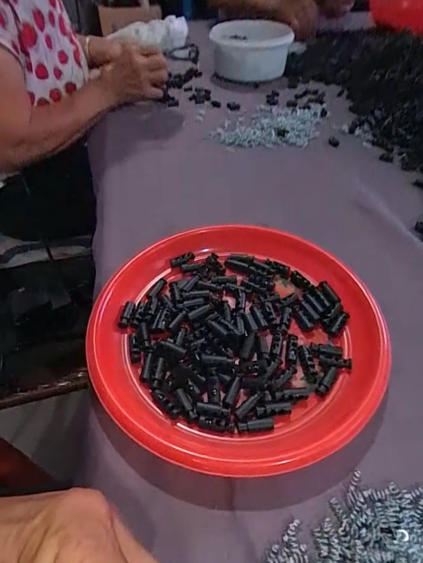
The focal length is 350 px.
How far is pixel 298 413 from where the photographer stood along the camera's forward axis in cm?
25.3

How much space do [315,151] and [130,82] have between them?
32.4cm

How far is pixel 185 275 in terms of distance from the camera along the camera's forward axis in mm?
342

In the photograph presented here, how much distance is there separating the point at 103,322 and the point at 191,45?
816 mm

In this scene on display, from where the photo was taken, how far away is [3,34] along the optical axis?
44.6 cm

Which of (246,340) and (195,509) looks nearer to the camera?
(195,509)

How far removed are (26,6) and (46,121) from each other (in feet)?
0.476

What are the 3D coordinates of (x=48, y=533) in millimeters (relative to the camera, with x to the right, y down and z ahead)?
(-60, 94, 131)

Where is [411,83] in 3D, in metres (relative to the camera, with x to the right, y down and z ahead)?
(0.328, -0.325, 0.582)

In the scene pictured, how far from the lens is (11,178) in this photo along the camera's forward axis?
60.3 cm

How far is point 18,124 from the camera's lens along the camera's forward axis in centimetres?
52.5

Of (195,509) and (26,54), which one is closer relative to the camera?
(195,509)

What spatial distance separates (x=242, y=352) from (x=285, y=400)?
0.048 m

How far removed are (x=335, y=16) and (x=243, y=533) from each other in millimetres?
1108

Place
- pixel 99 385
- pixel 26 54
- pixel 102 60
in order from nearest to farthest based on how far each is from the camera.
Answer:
pixel 99 385 → pixel 26 54 → pixel 102 60

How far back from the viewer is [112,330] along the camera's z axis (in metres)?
0.294

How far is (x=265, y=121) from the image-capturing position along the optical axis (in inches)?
23.55

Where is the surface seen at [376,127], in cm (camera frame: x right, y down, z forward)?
(25.4, -23.8, 54.6)

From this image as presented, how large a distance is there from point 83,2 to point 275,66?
0.982 m

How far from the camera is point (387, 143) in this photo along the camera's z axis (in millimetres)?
525

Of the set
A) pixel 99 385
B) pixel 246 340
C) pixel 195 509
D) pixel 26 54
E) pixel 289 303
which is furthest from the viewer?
pixel 26 54

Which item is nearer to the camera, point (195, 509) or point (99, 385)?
point (195, 509)

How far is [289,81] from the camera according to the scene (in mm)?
703
